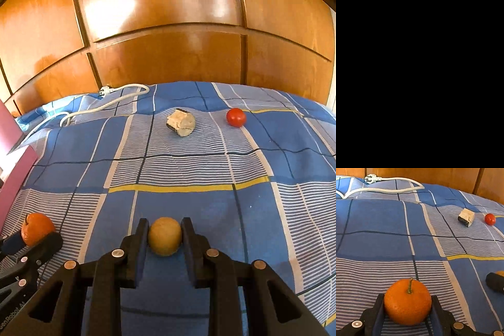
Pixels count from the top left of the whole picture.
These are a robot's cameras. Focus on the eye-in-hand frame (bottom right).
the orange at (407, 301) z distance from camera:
9 centimeters.
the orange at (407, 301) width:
4 centimeters.
